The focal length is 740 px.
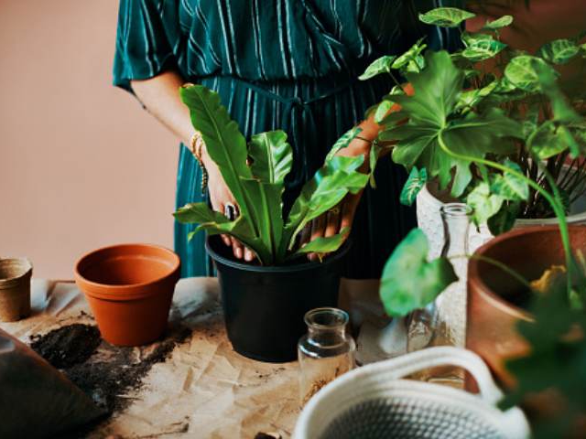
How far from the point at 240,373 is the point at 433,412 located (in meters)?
0.46

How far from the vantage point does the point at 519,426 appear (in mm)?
665

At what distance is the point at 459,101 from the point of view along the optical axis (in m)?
0.94

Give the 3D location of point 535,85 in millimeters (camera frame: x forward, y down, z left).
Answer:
(880, -160, -288)

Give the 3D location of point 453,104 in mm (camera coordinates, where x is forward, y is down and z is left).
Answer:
(838, -130, -182)

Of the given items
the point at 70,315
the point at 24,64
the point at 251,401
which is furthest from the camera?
the point at 24,64

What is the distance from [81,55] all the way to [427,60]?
6.27 ft

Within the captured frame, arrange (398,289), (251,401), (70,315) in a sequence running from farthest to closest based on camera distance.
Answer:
1. (70,315)
2. (251,401)
3. (398,289)

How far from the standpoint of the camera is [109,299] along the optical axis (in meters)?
1.17

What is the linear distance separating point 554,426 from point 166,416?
785mm

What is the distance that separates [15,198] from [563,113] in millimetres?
2422

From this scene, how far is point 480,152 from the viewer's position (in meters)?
0.81

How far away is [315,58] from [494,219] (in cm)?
66

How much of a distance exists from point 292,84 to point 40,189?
1471 millimetres

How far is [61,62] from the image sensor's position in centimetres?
250

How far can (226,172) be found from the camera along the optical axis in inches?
44.1

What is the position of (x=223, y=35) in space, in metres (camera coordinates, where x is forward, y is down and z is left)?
(1.46, -0.36, 0.14)

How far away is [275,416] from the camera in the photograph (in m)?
1.03

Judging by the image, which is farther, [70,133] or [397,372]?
[70,133]

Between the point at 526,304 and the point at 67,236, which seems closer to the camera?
the point at 526,304

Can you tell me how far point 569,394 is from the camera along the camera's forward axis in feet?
1.15

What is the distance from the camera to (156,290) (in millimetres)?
1181

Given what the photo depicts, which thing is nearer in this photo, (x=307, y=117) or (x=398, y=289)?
(x=398, y=289)
